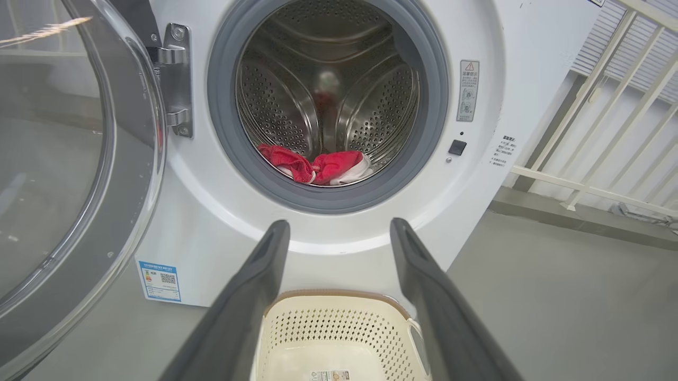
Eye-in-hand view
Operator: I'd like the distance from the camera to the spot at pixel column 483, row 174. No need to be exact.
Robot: 40 cm
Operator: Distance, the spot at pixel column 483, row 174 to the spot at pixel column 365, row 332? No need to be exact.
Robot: 40 cm
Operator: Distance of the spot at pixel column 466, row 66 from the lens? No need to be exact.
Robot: 34 cm
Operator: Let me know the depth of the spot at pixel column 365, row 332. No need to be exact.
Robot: 54 cm
